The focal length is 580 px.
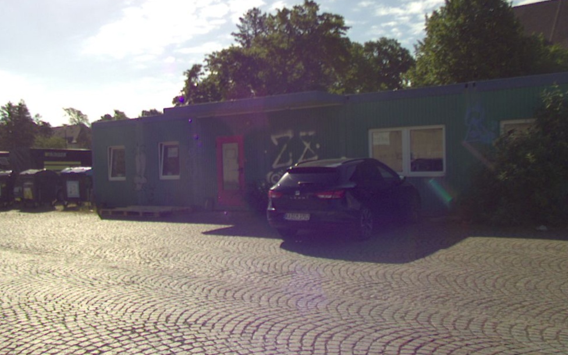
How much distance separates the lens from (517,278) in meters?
7.39

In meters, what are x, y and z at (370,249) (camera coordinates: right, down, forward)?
(1.38, 1.13, 9.77)

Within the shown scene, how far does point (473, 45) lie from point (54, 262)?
124 feet

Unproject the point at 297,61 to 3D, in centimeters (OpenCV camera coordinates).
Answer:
(91, -826, 4284)

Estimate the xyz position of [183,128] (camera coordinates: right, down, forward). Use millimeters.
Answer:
(-3160, -1472, 17824)

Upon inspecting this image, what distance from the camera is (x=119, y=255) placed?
9915 mm

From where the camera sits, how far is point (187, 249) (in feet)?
33.2

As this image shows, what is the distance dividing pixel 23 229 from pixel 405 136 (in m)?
10.0

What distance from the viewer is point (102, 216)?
1716cm

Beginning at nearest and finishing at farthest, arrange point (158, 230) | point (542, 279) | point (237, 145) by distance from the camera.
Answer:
point (542, 279) < point (158, 230) < point (237, 145)

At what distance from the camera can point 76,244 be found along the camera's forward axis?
11356 millimetres

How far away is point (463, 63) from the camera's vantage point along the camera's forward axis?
36656mm

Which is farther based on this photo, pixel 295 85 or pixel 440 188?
pixel 295 85

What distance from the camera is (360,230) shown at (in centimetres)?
1018

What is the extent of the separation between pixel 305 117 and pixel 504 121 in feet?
15.6

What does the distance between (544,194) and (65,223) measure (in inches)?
462

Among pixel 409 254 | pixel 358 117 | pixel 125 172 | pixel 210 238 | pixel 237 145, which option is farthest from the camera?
pixel 125 172

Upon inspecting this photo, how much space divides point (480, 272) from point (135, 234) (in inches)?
291

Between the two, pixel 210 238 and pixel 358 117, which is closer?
pixel 210 238

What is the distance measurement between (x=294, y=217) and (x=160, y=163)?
372 inches

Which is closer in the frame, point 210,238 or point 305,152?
point 210,238

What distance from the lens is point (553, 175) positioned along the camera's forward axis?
37.9 ft

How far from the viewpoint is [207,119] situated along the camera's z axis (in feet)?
56.9
